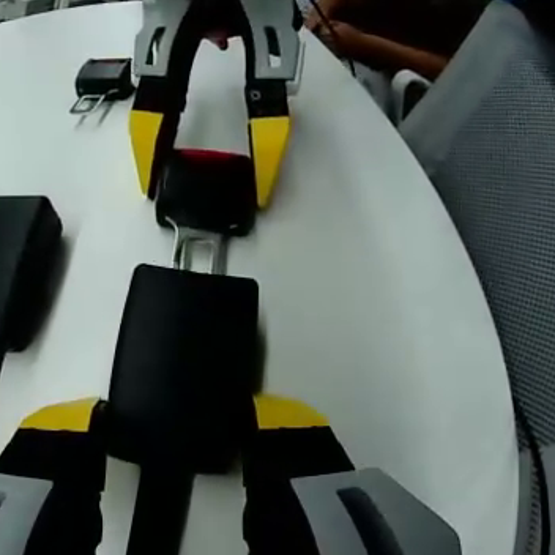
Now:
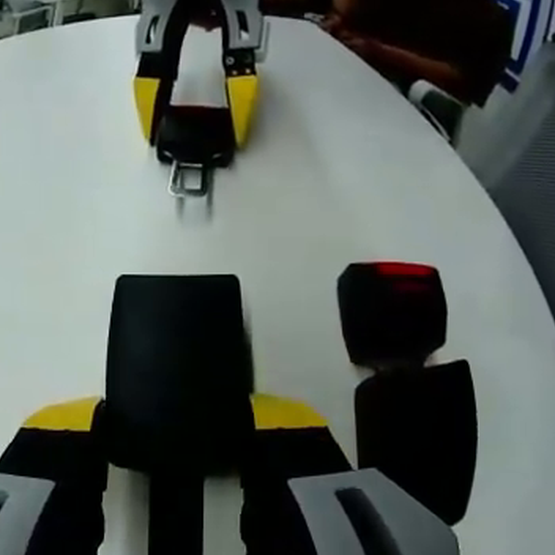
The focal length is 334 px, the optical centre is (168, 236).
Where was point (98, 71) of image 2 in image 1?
[56, 52]
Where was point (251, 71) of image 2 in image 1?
moved
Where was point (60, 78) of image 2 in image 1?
[24, 58]
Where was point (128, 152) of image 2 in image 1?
[47, 115]
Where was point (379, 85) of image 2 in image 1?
[323, 60]
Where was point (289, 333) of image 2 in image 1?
[111, 250]
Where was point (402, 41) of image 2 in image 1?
[391, 31]
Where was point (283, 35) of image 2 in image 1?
hidden
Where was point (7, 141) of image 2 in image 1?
out of view
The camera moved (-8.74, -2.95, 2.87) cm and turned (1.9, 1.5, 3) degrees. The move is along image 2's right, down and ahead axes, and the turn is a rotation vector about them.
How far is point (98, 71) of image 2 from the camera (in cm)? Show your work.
In image 1: (56, 52)
Lens distortion: too large to triangulate
Depth ≈ 34.5 cm
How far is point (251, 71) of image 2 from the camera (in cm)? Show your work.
In image 1: it moved, so can't triangulate
Depth ≈ 19.8 cm
